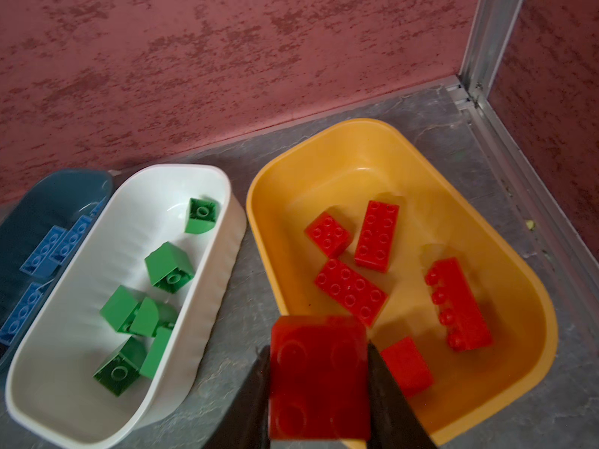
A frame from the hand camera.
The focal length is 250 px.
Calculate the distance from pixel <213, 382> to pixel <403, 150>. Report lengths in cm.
Close to 27.6 cm.
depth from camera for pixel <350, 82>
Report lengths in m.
It's roughly 0.367 m from the lens.
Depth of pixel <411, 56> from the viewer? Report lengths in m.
That's 0.340 m.
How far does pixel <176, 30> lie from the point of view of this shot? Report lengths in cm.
I'd say 30.1 cm.
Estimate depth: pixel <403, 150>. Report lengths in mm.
232 mm.
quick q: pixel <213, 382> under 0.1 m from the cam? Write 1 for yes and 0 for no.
0
